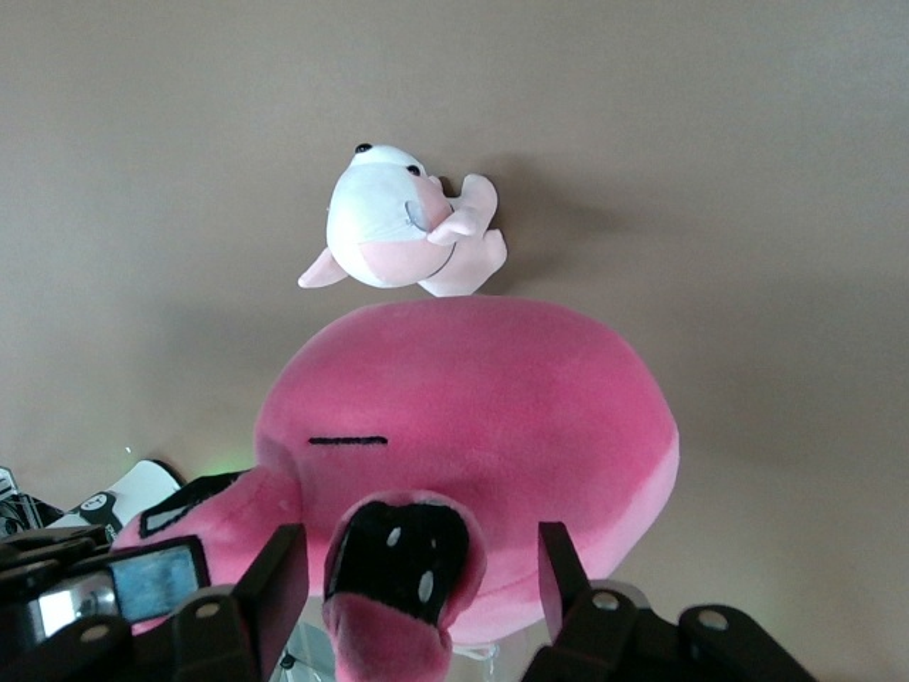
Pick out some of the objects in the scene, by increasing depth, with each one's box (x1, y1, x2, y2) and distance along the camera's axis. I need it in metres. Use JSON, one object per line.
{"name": "pink plush toy", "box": [119, 297, 677, 682], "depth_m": 0.194}
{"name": "pink plush toy", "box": [298, 144, 507, 297], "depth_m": 0.410}

